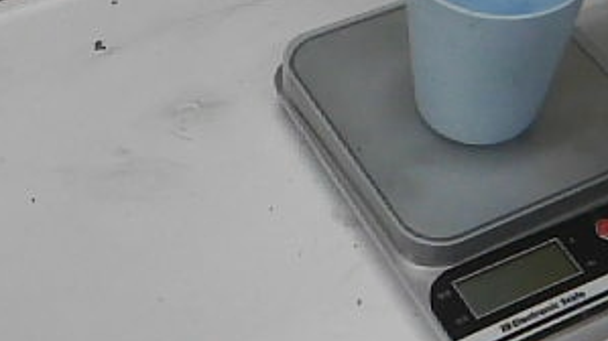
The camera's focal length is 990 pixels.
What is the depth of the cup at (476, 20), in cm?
39.1
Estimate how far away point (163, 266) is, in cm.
45.0
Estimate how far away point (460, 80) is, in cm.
40.8
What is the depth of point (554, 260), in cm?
43.0
